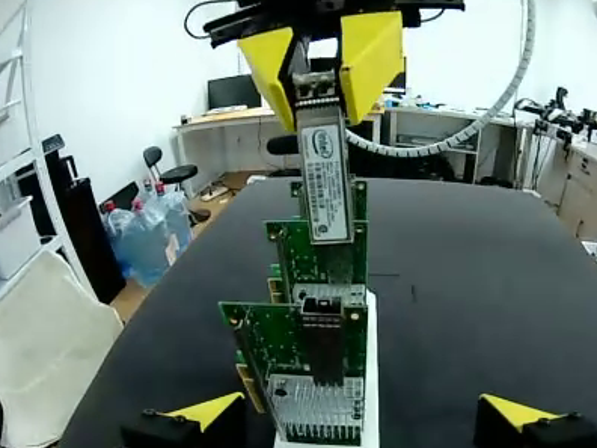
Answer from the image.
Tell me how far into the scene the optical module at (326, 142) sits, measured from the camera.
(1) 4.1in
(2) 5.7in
1
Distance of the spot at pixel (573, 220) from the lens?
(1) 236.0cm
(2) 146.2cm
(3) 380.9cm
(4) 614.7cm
2
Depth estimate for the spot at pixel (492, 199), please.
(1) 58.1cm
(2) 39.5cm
1
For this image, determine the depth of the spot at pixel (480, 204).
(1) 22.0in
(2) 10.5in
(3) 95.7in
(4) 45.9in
1
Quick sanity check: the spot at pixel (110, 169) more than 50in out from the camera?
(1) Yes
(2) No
1
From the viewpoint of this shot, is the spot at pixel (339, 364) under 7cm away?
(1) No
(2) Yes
1
